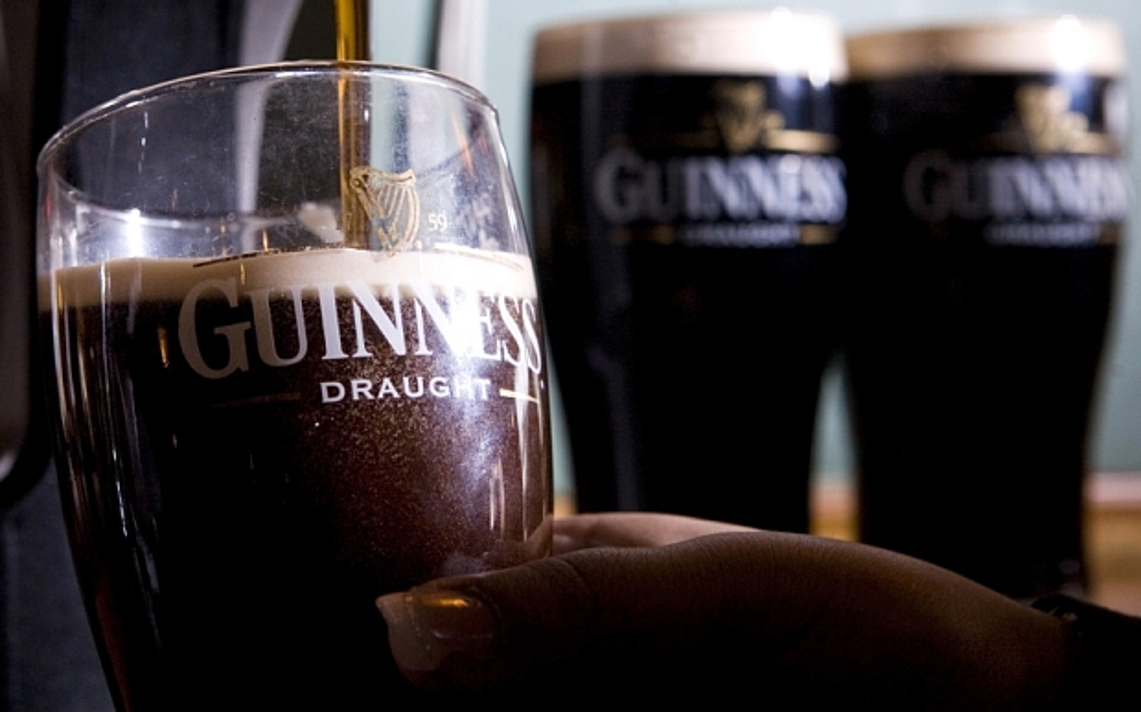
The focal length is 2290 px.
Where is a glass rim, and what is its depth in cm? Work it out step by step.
Location: (245, 74)
Endpoints: (46, 140), (477, 89)
Size in the image = sqrt((477 - 46)^2 + (140 - 89)^2) = 434 px
Real size: about 8.1 cm
Distance = focal length * real size / size in the image = 2290 * 8.1 / 434 = 42.7 cm
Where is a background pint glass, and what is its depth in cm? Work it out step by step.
Location: (981, 287)
Endpoints: (970, 574), (992, 22)
Size in the image = sqrt((992 - 970)^2 + (574 - 22)^2) = 552 px
Real size: about 14.8 cm
Distance = focal length * real size / size in the image = 2290 * 14.8 / 552 = 61.4 cm
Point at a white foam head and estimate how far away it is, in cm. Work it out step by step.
Location: (295, 275)
Endpoints: (41, 282), (530, 267)
Size in the image = sqrt((530 - 41)^2 + (282 - 267)^2) = 489 px
Real size: about 8.9 cm
Distance = focal length * real size / size in the image = 2290 * 8.9 / 489 = 41.7 cm
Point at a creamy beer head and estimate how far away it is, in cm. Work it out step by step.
Location: (696, 46)
Endpoints: (534, 54), (840, 43)
Size in the image = sqrt((840 - 534)^2 + (54 - 43)^2) = 306 px
Real size: about 7.7 cm
Distance = focal length * real size / size in the image = 2290 * 7.7 / 306 = 57.6 cm
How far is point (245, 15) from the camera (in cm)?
52.7
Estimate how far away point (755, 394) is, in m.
0.580
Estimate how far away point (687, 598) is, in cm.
38.9
